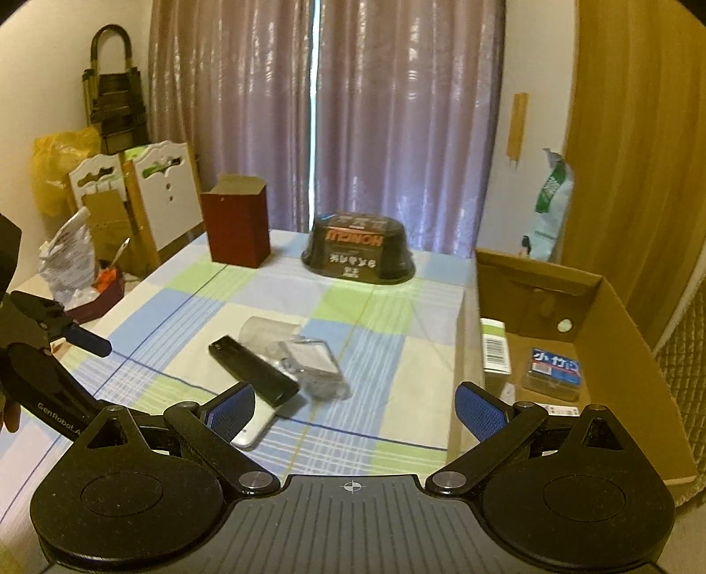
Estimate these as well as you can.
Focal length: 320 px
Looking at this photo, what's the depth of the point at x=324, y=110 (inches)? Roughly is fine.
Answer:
51 inches.
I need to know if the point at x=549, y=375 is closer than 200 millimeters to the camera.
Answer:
no
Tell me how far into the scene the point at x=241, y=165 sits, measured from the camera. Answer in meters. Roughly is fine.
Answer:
It's about 1.51 meters away.
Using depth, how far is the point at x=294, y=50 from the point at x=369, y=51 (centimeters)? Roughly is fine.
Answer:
34 centimeters or so.
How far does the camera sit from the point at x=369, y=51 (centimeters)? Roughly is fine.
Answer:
It's roughly 111 centimeters from the lens.
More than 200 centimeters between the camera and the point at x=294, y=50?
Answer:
no
